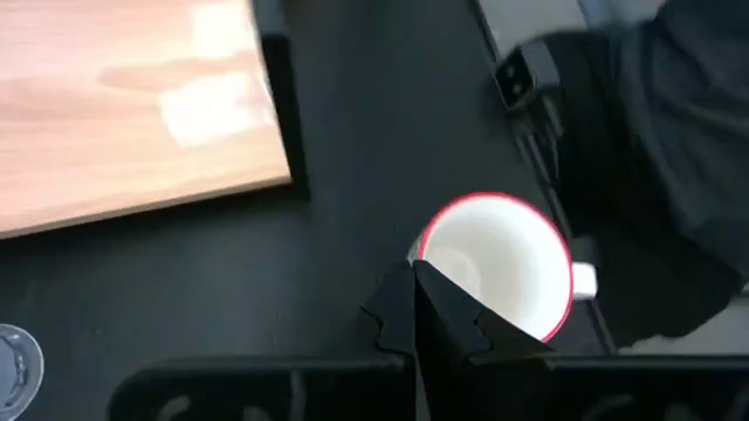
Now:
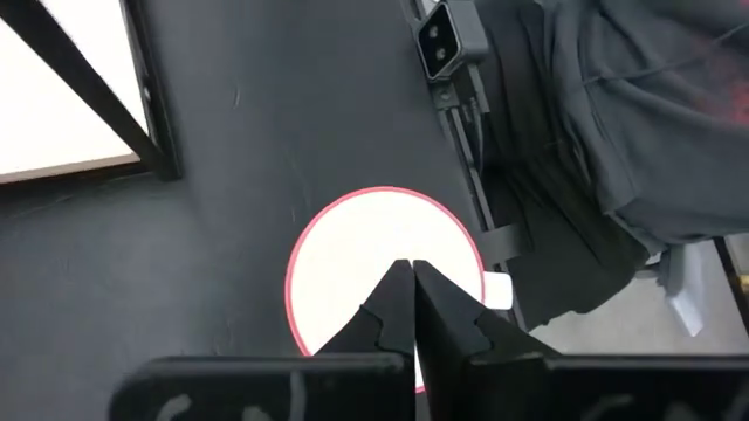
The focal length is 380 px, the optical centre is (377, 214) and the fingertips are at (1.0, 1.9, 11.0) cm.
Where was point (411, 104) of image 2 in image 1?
[490, 133]
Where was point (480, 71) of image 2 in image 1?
[554, 102]
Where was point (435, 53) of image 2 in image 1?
[512, 88]
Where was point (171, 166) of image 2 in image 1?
[304, 190]
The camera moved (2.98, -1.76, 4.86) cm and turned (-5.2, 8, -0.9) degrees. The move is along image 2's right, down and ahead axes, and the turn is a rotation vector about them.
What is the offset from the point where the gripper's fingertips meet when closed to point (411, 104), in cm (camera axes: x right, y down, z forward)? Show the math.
Match in image 1: (490, 133)
Lens distortion: small
Without the rotation = (490, 133) rotated by (5.2, -8, 0.9) degrees = (438, 101)
Parallax in x = 438 - 411 = 27 px
Pixels from centre = 438 - 377 = 61 px
Depth = (focal length × move right - pixels from centre × move ahead) / parallax = (380 × 2.98 - 61 × 4.86) / 27 = (1132.4 - 296.46) / 27 = 835.94 / 27 = 31.0 cm
Right of the camera = (x - centre x) × depth / focal length = (411 - 377) × 31.0 / 380 = 2.8 cm
Down from the camera = (y - centre y) × depth / focal length = (104 - 214) × 31.0 / 380 = -9.0 cm
Offset = (right, down, depth) - fingertips = (2.8, -9.0, 31.0) - (1.0, 1.9, 11.0) = (1.8, -10.9, 20.0) cm
Between the fingers? no
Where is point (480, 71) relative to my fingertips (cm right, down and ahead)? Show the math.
Match in image 1: (554, 102)
Lens distortion: small
Without the rotation = (554, 102) rotated by (5.2, -8, 0.9) degrees = (499, 73)
Parallax in x = 499 - 480 = 19 px
Pixels from centre = 499 - 377 = 122 px
Depth = (focal length × move right - pixels from centre × move ahead) / parallax = (380 × 2.98 - 122 × 4.86) / 19 = (1132.4 - 592.92) / 19 = 539.48 / 19 = 28.4 cm
Right of the camera = (x - centre x) × depth / focal length = (480 - 377) × 28.4 / 380 = 7.7 cm
Down from the camera = (y - centre y) × depth / focal length = (71 - 214) × 28.4 / 380 = -10.7 cm
Offset = (right, down, depth) - fingertips = (7.7, -10.7, 28.4) - (1.0, 1.9, 11.0) = (6.7, -12.6, 17.4) cm
Between the fingers? no
